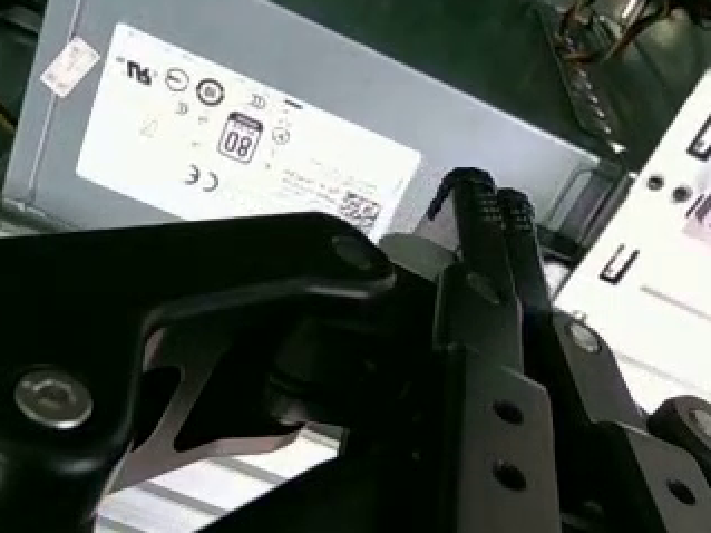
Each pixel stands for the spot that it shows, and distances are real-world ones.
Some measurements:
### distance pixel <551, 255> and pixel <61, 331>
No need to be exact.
154 mm

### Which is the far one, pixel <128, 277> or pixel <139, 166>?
pixel <139, 166>

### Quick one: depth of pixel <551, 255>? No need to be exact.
216 mm

